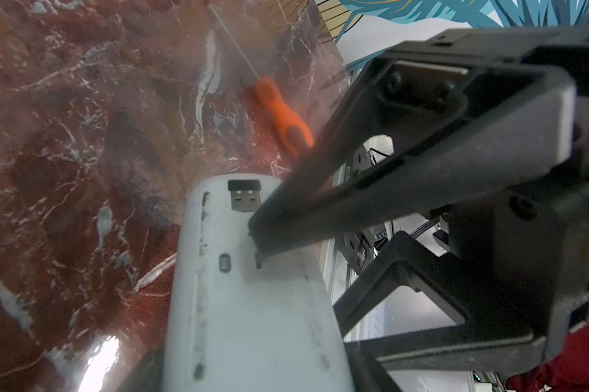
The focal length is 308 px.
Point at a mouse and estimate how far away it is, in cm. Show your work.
Pixel: (245, 317)
Opposite edges: (169, 317), (335, 317)
Size in the image = 335 - 169 = 166 px
True size: about 5.0 cm
Distance from the camera = focal length * true size / size in the image = 308 * 5.0 / 166 = 9.3 cm
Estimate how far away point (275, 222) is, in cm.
9.6
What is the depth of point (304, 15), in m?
0.455
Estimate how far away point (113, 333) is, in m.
0.133
